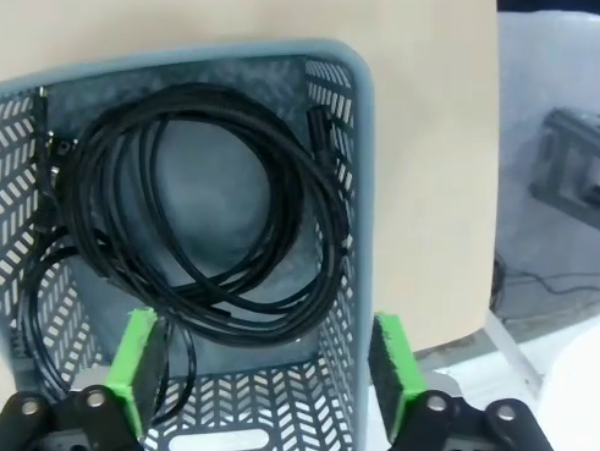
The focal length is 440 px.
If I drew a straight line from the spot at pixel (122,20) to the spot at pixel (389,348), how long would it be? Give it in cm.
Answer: ~26.7 cm
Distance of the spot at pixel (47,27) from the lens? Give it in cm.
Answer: 25.7 cm from the camera.
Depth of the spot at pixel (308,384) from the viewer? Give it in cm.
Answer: Depth: 38.3 cm.
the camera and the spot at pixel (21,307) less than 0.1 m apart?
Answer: No
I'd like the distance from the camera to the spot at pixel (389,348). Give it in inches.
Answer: It's 5.1 in away.
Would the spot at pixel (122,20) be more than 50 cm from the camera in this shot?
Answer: No
